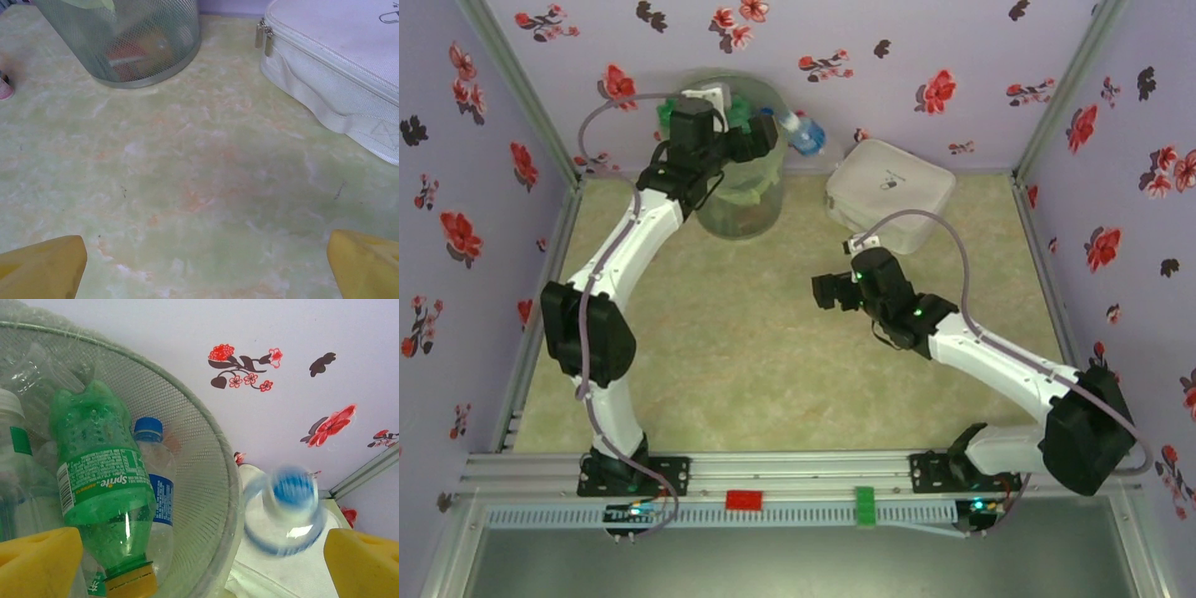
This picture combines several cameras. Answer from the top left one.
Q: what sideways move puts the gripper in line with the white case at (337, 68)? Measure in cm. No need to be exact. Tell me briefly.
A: It's 14 cm to the right.
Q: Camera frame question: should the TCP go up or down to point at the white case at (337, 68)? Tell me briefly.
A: Up from the camera's view.
